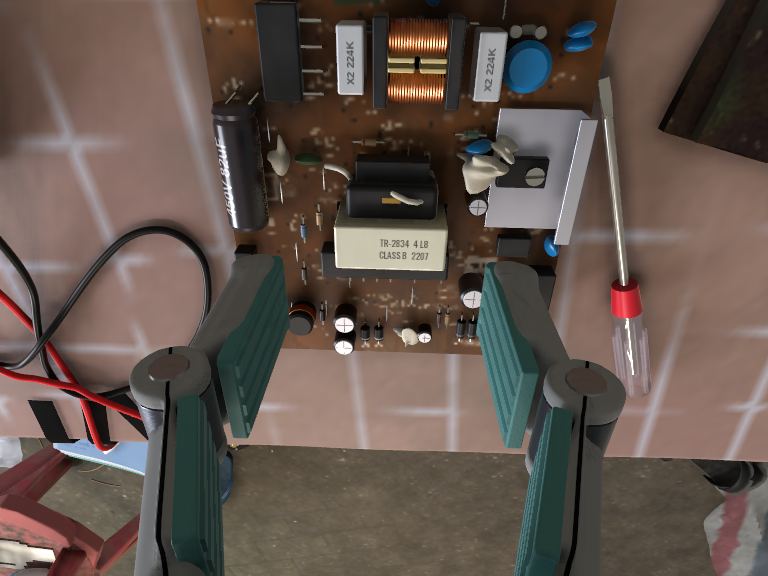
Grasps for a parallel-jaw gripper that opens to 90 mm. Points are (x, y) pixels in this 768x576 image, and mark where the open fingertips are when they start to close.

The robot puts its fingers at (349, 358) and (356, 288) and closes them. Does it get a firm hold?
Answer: Yes

